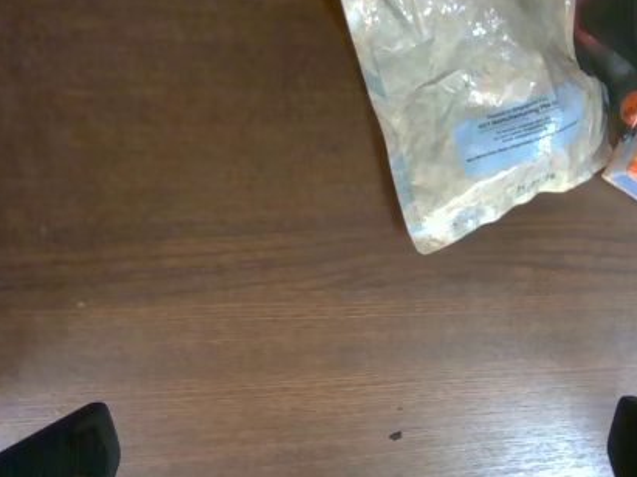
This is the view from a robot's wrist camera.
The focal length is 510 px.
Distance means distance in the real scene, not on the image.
Query: Distance, point (x=533, y=212) to point (x=303, y=290)?
Result: 15.7 centimetres
Query: distance from camera to point (x=533, y=212)?
Result: 31.7 centimetres
Query: What depth does the camera see point (x=146, y=456) at?
Result: 30.6 centimetres
Query: How far does point (x=309, y=417) sit from point (x=278, y=440)?
Result: 2.4 centimetres
Query: Looking at this photo, what's the depth of point (x=309, y=417)?
Result: 31.2 centimetres
Query: What depth does the camera see point (x=278, y=440) at?
Result: 31.2 centimetres
